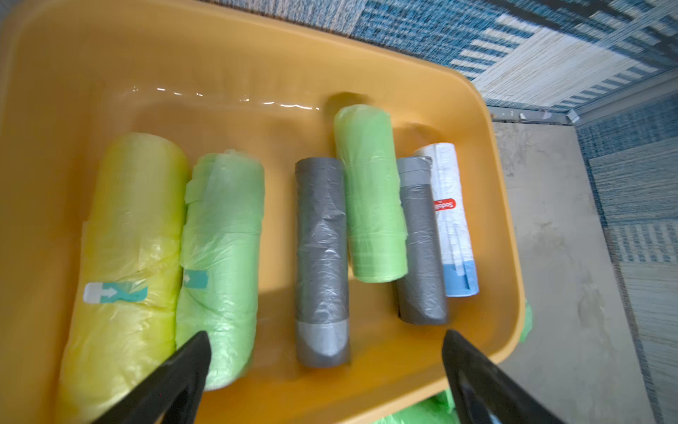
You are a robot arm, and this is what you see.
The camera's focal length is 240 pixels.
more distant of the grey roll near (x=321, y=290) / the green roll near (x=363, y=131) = the green roll
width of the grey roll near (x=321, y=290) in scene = 3.6 cm
